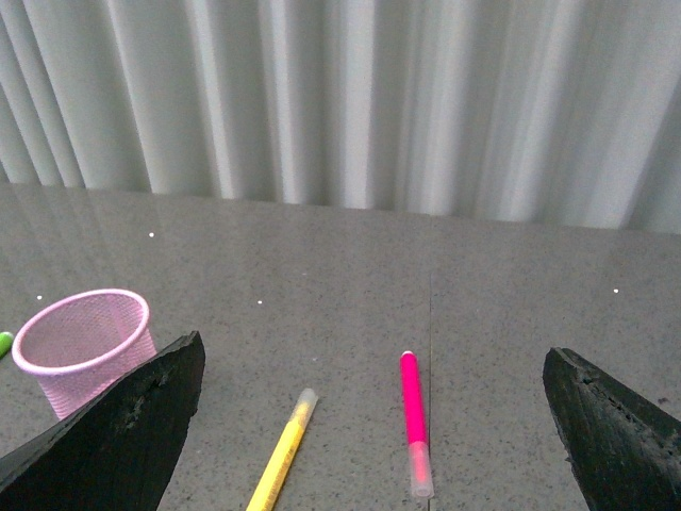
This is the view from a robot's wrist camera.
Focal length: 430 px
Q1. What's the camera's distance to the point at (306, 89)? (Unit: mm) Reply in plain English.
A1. That's 640 mm.

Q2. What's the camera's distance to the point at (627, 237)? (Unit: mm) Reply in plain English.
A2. That's 619 mm.

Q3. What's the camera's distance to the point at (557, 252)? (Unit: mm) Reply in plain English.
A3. That's 580 mm.

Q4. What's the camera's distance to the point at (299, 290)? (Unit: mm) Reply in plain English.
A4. That's 502 mm.

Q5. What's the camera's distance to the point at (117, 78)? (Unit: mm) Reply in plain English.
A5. That's 679 mm.

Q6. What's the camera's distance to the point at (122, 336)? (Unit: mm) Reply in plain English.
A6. That's 340 mm.

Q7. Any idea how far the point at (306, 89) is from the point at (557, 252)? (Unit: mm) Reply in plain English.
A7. About 432 mm.

